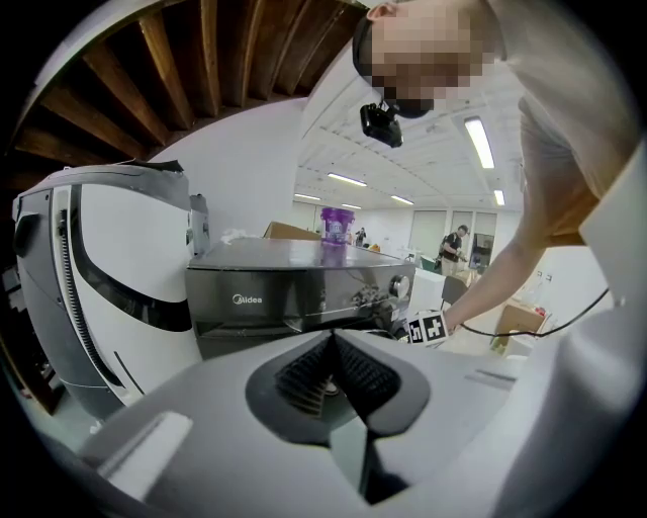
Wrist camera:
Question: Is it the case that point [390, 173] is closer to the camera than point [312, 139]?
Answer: No.

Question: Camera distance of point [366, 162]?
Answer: 306cm.

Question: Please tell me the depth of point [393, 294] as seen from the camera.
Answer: 40cm.

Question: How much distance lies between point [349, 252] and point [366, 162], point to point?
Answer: 339cm.

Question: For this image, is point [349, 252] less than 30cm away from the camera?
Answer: No.

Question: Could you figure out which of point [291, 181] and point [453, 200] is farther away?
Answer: Point [453, 200].

